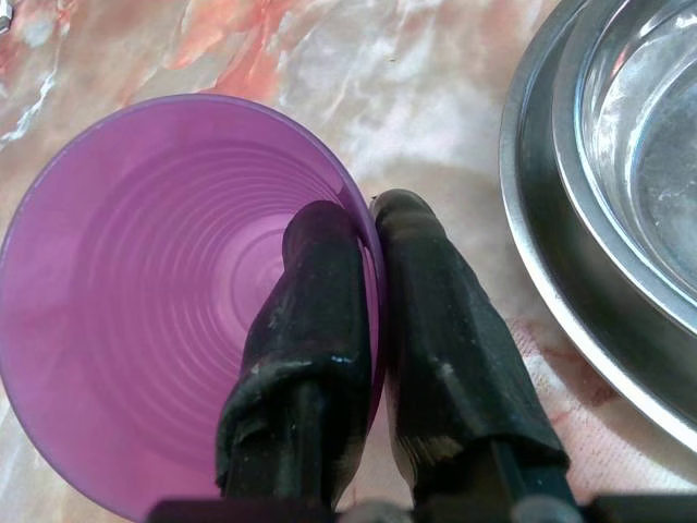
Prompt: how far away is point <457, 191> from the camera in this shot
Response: 0.16 m.

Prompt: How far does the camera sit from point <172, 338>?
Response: Its depth is about 0.13 m.

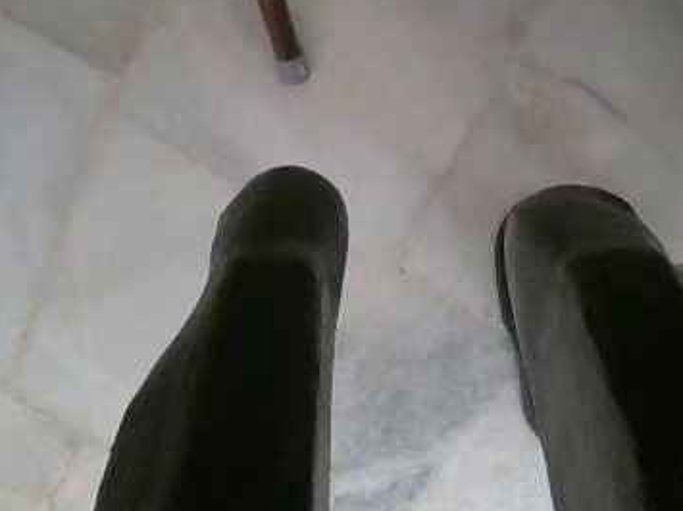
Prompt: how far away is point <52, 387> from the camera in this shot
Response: 0.69 m.

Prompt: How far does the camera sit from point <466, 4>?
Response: Its depth is about 0.61 m.

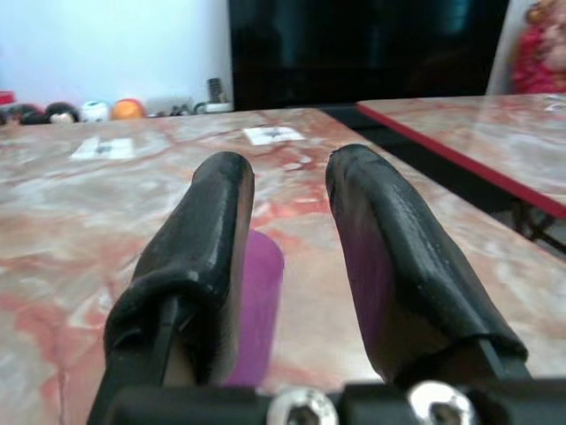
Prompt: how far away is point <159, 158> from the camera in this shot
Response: 0.58 m.

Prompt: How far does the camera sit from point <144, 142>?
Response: Its depth is about 0.66 m.

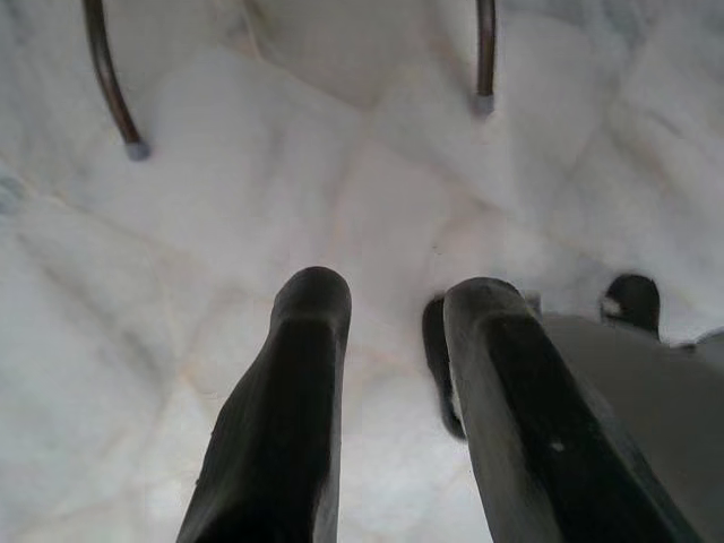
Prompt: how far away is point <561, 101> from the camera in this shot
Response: 0.60 m.

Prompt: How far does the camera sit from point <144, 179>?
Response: Its depth is about 0.62 m.

